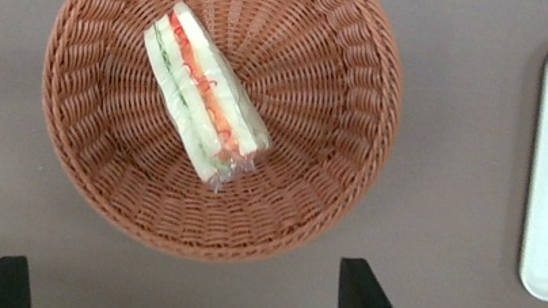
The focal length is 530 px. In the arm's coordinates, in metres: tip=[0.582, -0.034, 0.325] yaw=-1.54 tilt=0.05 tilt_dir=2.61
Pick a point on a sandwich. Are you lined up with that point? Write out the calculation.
Sandwich: pixel (213, 113)
Going straight down, the gripper lands at: (216, 107)
Offset right in the image ≈ -0.002 m
Offset up in the image ≈ -0.004 m
Image right, in the arm's axes = (cos(yaw), sin(yaw)) = (cos(-1.54), sin(-1.54)) = (0.031, -1.000)
Image up, in the arm's axes = (-sin(yaw), cos(yaw)) = (1.000, 0.031)
Move = offset right · image right + offset up · image up = -0.002 · (0.031, -1.000) + (-0.004) · (1.000, 0.031) = (-0.004, 0.002) m
New position = tip + move = (0.582, -0.034) + (-0.004, 0.002) = (0.578, -0.032) m
Distance to move = √((-0.004)² + 0.002²) = 0.004 m
Lined up (within 0.02 m)? 0.004 < 0.02, so yes
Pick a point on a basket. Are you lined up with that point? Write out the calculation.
Basket: pixel (300, 27)
Going straight down, the gripper lands at: (216, 107)
Offset right in the image ≈ 0.070 m
Offset up in the image ≈ 0.049 m
Image right, in the arm's axes = (cos(yaw), sin(yaw)) = (cos(-1.54), sin(-1.54)) = (0.031, -1.000)
Image up, in the arm's axes = (-sin(yaw), cos(yaw)) = (1.000, 0.031)
Move = offset right · image right + offset up · image up = 0.070 · (0.031, -1.000) + 0.049 · (1.000, 0.031) = (0.051, -0.068) m
New position = tip + move = (0.582, -0.034) + (0.051, -0.068) = (0.633, -0.102) m
Distance to move = √(0.051² + (-0.068)²) = 0.085 m
Lined up (within 0.02 m)? 0.085 ≥ 0.02, so no
